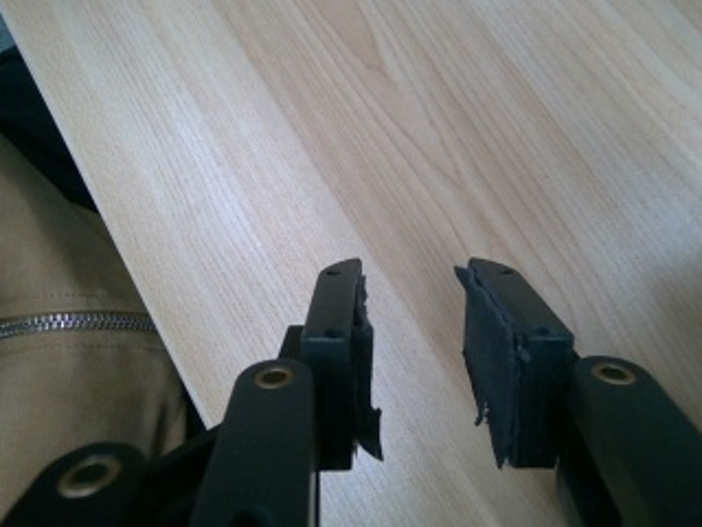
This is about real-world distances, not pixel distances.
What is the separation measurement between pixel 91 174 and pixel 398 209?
12.6cm

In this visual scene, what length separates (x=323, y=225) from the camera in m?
0.169

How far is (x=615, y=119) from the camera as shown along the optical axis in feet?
0.493

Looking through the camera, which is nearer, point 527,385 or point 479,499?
point 527,385

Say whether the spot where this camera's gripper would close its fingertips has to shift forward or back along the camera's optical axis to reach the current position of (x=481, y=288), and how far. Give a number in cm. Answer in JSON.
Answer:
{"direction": "back", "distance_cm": 1.8}

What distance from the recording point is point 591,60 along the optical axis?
0.155m

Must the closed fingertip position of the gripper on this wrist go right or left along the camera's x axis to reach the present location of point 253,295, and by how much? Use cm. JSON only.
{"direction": "left", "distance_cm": 4.9}

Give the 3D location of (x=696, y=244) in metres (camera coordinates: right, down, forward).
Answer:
(0.106, -0.006, 0.140)

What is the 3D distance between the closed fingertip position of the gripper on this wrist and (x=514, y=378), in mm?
40

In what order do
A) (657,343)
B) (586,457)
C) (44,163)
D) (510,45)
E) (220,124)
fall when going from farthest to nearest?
(44,163)
(220,124)
(510,45)
(657,343)
(586,457)

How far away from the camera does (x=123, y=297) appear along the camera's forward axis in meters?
0.220

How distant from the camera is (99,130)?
19.7 cm

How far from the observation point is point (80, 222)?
22.6cm

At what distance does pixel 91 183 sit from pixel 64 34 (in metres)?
0.071

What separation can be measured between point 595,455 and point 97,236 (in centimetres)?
22.6

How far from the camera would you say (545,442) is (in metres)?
0.076

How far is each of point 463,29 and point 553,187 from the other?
65 millimetres

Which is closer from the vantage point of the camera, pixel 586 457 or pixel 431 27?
pixel 586 457

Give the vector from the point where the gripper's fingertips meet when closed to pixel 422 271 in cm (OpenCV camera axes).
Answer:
(1.0, -0.6, 4.7)

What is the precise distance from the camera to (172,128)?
0.189 m

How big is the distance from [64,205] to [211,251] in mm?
101

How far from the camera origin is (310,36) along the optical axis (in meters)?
0.181

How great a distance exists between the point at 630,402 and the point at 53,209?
0.787ft

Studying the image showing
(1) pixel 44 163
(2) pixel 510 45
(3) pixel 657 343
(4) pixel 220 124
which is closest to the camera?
(3) pixel 657 343

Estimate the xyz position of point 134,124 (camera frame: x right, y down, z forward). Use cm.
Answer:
(-8.6, -5.6, 19.4)

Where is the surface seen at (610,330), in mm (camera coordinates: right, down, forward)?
(80, 21, 142)
